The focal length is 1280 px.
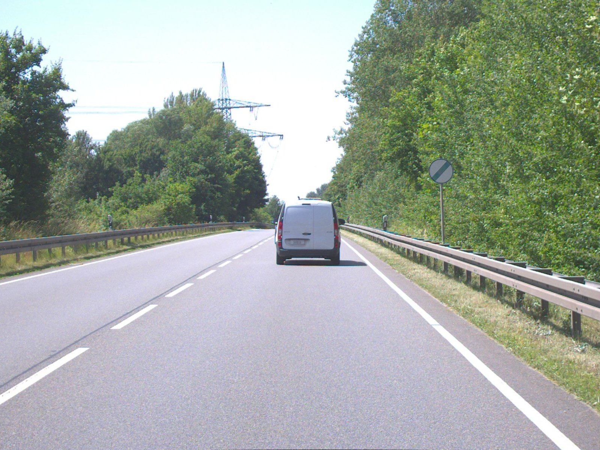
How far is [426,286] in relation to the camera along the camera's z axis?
25.1 meters

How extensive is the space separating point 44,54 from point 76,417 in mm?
45087

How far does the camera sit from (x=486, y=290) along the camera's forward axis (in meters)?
22.4

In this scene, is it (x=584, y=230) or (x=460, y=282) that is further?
(x=460, y=282)

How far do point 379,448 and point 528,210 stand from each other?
18306 millimetres

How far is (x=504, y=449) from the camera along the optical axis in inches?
320

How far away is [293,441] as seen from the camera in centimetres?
845

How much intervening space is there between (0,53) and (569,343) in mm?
41782

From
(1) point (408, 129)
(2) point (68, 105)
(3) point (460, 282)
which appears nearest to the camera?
(3) point (460, 282)

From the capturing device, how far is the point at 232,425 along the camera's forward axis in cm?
897

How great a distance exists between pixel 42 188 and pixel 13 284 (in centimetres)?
2709

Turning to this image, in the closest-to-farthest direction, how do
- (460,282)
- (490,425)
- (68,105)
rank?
(490,425) → (460,282) → (68,105)

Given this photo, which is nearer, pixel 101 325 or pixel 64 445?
pixel 64 445

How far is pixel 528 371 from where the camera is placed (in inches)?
476

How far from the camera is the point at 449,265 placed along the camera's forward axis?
2855cm

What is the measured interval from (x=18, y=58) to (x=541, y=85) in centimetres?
3187

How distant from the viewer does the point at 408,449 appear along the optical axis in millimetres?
8058

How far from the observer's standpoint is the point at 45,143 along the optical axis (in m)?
54.1

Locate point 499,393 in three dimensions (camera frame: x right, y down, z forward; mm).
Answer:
(1645, 1382, 10575)

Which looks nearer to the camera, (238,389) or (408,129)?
(238,389)

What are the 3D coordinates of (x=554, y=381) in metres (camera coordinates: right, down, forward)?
(2.26, 1.38, 11.36)

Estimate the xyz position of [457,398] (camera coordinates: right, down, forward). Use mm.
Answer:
(1276, 1397, 10420)

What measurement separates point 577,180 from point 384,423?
53.1ft
